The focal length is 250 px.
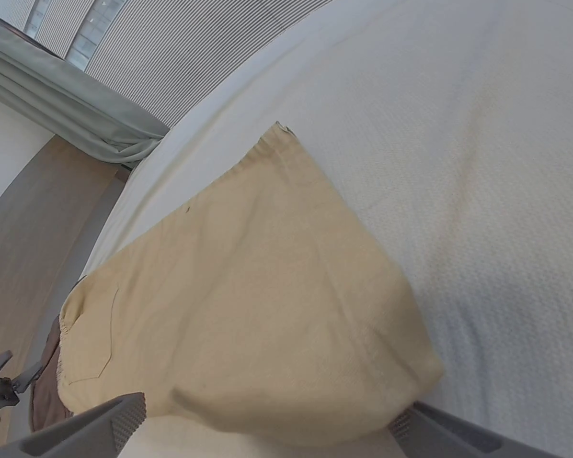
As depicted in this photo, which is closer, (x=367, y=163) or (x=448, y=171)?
(x=448, y=171)

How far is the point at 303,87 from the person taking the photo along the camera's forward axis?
301 mm

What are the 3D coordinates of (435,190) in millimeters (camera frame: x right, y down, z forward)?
(74, -21, 117)

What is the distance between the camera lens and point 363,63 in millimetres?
243

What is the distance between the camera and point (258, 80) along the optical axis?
1.572 ft

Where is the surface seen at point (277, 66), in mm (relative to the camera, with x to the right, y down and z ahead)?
(-11, -322, 458)

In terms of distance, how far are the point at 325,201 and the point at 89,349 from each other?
0.30m

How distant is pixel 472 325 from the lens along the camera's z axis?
76mm

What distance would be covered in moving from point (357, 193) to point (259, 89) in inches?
14.80

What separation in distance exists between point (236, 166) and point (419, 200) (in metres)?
0.18

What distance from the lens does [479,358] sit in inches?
2.68

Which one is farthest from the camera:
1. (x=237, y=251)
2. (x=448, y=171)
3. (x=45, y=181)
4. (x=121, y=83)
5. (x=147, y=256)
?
(x=121, y=83)

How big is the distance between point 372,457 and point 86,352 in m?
0.32

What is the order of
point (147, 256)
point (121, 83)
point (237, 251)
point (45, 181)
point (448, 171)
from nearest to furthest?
1. point (448, 171)
2. point (237, 251)
3. point (147, 256)
4. point (45, 181)
5. point (121, 83)

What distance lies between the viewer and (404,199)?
0.411ft

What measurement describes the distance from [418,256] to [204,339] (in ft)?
0.36

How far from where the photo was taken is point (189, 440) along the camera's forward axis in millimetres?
115

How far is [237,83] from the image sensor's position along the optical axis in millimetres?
628

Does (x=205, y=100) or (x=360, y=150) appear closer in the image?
(x=360, y=150)

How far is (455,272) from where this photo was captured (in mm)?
91

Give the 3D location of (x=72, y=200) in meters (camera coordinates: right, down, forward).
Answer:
(-0.944, -0.168, 0.883)

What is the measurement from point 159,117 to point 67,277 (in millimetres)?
872

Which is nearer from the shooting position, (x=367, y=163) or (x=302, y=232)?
(x=302, y=232)
